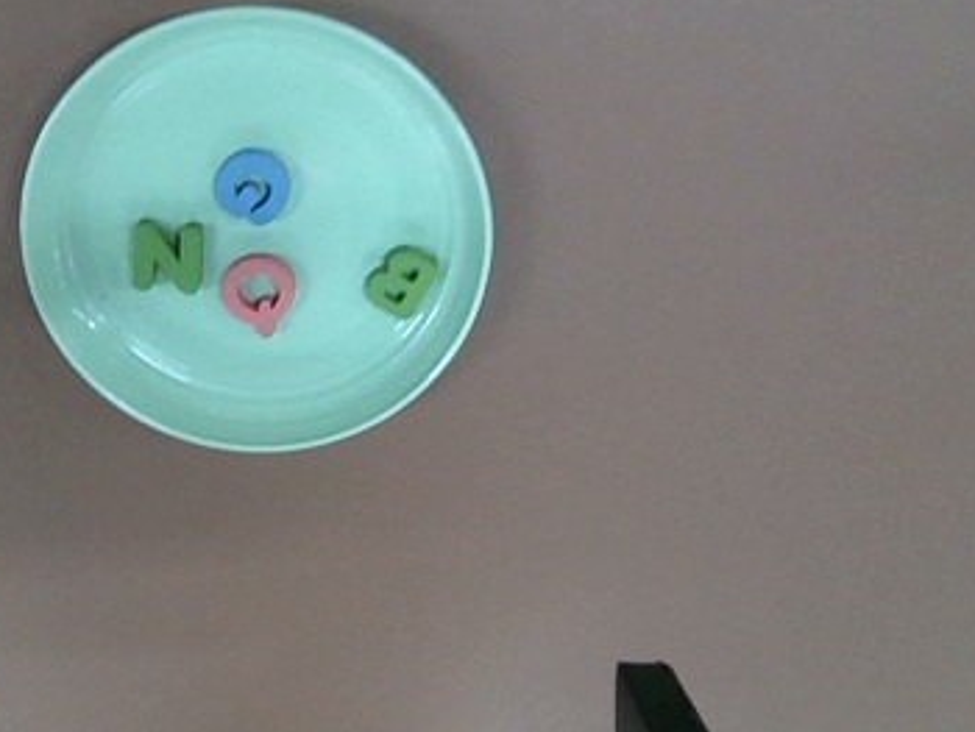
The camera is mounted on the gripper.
**Question:** What does the green plate at column 149, row 190 measure across in meters?
**Answer:** 0.197 m

